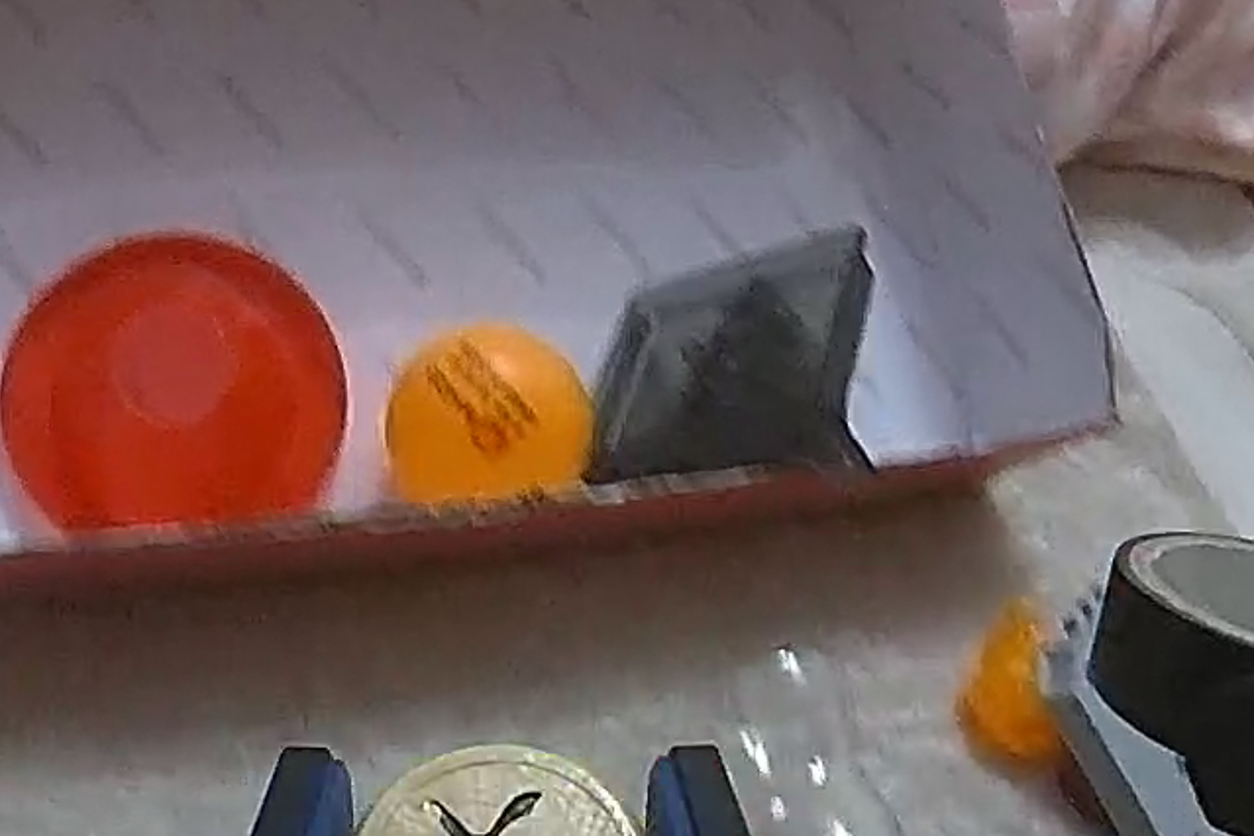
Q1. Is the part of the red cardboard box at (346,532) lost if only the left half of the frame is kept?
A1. no

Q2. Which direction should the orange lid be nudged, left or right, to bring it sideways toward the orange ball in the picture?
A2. right

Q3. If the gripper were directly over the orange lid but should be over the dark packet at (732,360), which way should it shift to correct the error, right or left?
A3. right

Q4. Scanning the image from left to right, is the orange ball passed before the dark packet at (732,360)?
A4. yes

